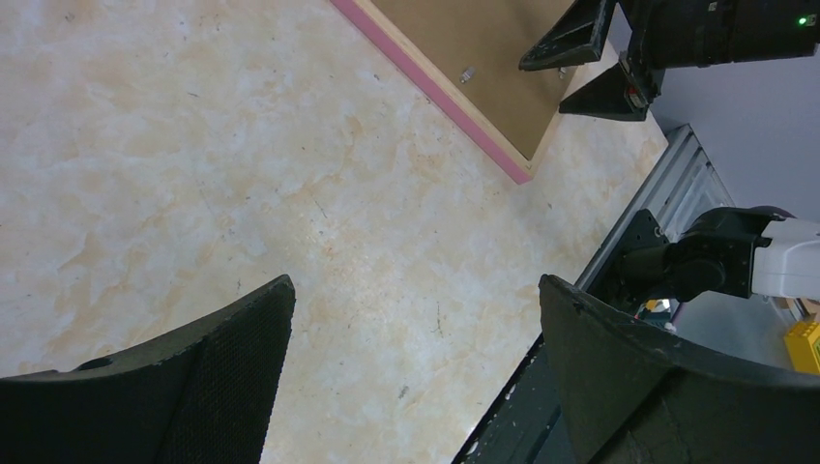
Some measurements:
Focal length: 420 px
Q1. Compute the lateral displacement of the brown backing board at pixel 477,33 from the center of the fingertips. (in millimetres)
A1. Right: 63 millimetres

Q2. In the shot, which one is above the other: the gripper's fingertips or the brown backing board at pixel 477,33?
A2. The brown backing board at pixel 477,33

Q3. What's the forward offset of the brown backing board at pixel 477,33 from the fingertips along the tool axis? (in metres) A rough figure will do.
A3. About 0.36 metres

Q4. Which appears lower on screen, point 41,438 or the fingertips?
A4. Point 41,438

